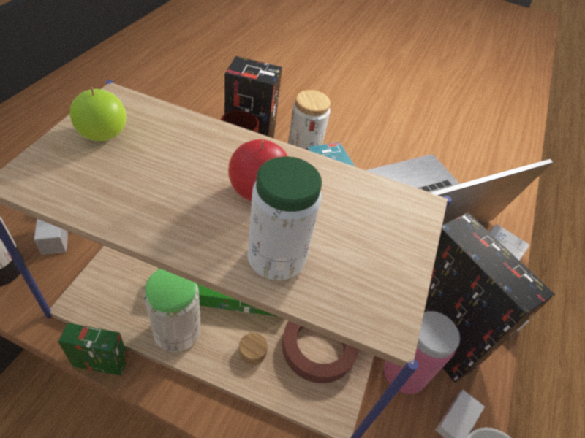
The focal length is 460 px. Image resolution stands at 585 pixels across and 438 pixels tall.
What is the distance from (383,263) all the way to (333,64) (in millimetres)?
918

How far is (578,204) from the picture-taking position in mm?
2182

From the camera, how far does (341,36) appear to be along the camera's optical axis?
138.3 centimetres

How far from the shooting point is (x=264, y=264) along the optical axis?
17.26 inches

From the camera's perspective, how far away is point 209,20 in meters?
1.35

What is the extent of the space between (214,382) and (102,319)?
7.81 inches

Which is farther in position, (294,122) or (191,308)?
(294,122)

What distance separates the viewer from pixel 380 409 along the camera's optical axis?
19.60 inches

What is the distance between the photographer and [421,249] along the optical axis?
510 mm

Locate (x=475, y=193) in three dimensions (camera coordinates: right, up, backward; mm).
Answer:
(301, 43, -754)

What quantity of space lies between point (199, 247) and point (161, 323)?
0.608ft

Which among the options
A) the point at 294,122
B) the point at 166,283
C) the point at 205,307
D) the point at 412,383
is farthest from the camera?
the point at 294,122

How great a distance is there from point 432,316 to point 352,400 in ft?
0.56

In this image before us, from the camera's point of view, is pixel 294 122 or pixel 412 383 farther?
pixel 294 122

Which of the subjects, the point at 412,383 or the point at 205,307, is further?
the point at 205,307

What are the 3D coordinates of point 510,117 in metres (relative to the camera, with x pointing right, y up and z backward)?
(0.575, 0.269, -1.210)

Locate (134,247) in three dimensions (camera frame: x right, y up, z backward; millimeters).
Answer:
(-160, -29, -464)

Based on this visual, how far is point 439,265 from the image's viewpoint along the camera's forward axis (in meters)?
0.65

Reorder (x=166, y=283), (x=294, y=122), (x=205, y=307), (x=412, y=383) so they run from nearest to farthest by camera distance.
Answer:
(x=166, y=283) < (x=412, y=383) < (x=205, y=307) < (x=294, y=122)

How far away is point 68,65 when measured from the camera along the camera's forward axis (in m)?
1.12

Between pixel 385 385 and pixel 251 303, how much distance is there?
348 mm

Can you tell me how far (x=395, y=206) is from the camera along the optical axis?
54.8 centimetres

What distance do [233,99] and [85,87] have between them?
41.1 cm
